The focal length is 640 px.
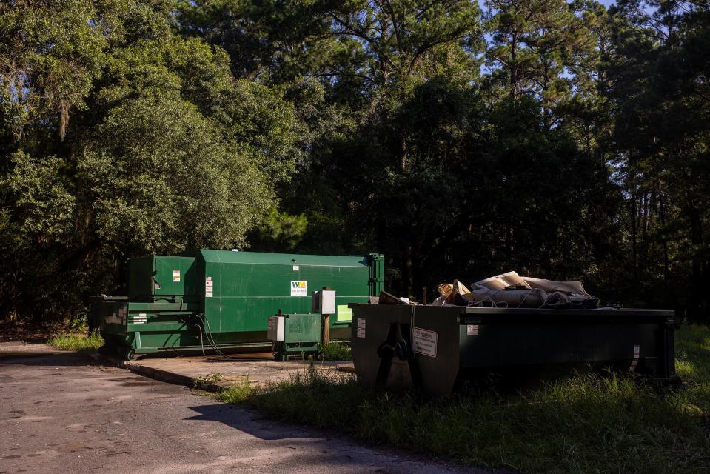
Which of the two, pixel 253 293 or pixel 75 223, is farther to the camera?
pixel 75 223

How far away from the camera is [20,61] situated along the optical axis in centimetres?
1705

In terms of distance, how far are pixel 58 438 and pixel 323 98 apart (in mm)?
26256

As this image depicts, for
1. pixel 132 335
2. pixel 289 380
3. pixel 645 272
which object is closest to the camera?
pixel 289 380

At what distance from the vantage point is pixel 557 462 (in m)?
5.41

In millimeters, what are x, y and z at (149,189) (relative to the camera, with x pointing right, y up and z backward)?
(-5699, 1322, -17750)

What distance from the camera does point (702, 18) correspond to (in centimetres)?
2819

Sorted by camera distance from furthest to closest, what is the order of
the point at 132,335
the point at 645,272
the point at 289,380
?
the point at 645,272, the point at 132,335, the point at 289,380

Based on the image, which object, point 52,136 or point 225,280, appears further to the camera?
point 52,136

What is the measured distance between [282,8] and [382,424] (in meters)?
30.6

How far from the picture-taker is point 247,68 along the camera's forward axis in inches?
1362

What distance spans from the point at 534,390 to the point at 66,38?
15.4 metres

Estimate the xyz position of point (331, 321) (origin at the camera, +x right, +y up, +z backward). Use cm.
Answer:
(-57, -206, -1555)

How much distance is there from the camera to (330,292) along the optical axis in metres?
14.4

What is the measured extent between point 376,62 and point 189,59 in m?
13.2

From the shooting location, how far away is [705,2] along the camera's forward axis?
2988cm

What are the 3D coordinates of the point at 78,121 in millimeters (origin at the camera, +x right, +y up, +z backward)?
(-8667, 3603, -20062)

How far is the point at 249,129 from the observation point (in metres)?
25.6

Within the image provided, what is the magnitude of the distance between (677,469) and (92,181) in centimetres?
1713

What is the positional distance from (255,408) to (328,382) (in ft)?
3.21

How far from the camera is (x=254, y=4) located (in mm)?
34469

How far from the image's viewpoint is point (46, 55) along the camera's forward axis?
56.9 ft

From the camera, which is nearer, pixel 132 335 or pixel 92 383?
pixel 92 383
